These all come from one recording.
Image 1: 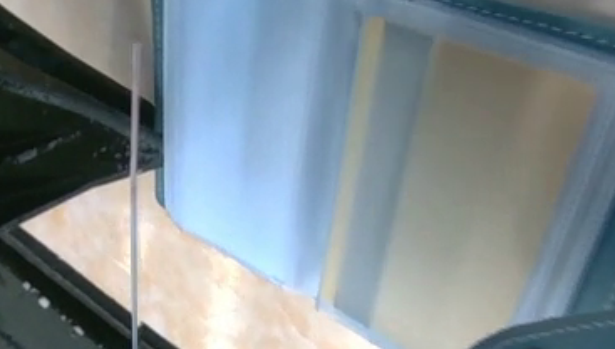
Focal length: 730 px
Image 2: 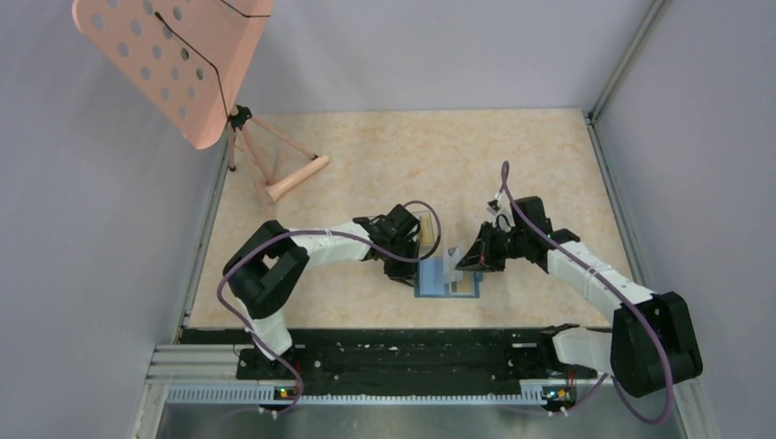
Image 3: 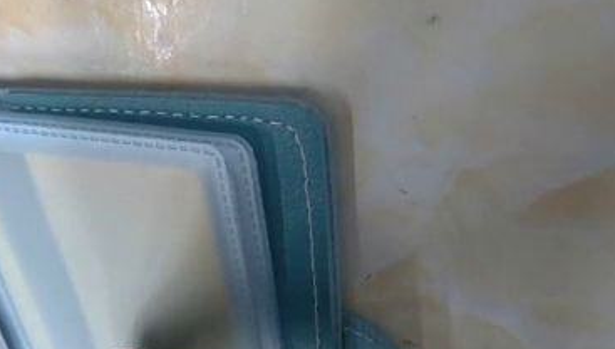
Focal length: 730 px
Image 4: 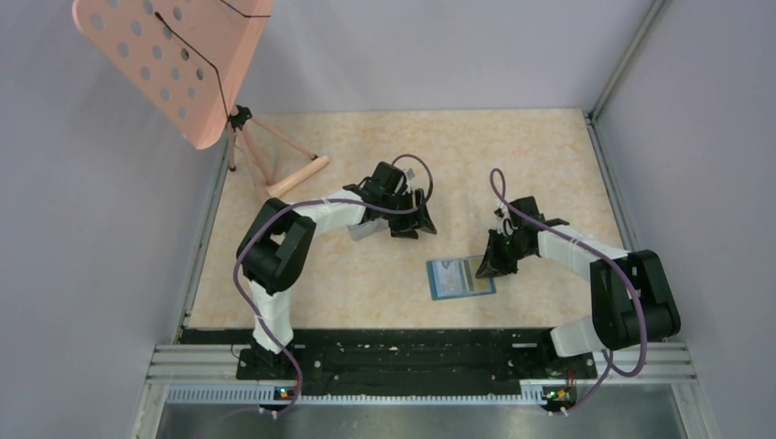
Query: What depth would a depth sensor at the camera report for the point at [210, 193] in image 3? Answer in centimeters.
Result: 11.6 centimeters
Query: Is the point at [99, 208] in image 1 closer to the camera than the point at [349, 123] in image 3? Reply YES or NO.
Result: NO
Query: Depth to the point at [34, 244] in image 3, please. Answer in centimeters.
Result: 13.9 centimeters
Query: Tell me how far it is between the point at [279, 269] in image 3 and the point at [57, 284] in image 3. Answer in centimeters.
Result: 5.2 centimeters
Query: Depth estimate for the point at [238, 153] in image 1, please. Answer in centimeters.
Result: 22.8 centimeters
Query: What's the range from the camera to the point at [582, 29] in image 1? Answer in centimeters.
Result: 16.3 centimeters
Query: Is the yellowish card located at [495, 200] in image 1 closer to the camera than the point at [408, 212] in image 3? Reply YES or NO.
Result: NO
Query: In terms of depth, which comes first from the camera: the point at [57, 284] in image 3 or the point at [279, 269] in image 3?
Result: The point at [279, 269] in image 3
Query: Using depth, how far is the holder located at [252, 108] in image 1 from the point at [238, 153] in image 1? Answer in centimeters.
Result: 1.7 centimeters
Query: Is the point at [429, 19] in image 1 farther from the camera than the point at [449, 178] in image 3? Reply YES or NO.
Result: YES
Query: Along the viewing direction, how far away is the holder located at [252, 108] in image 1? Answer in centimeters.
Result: 21.8 centimeters
